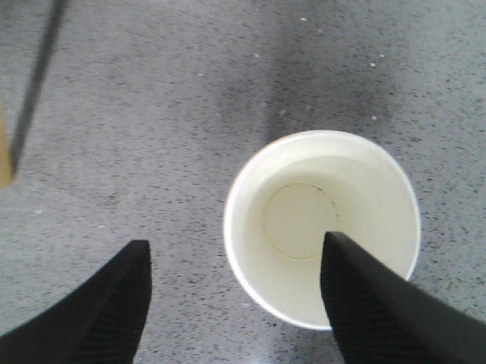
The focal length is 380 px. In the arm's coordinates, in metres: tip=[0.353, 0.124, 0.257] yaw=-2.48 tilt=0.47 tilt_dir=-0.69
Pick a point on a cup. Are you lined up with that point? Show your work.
Cup: at (314, 182)
Where the gripper would land: (248, 235)
Error right in the image ≈ 0.043 m
Error up in the image ≈ 0.031 m
Image right, in the arm's axes = (cos(yaw), sin(yaw)) = (cos(-2.48), sin(-2.48)) = (-0.789, -0.614)
Image up, in the arm's axes = (-sin(yaw), cos(yaw)) = (0.614, -0.789)
Move = error right × image right + error up × image up = 0.043 × (-0.789, -0.614) + 0.031 × (0.614, -0.789) = (-0.015, -0.051) m
Target = tip + move = (0.353, 0.124) + (-0.015, -0.051) = (0.338, 0.073) m
Distance to move = √((-0.015)² + (-0.051)²) = 0.053 m
Lined up (within 0.02 m)? 0.053 ≥ 0.02, so no
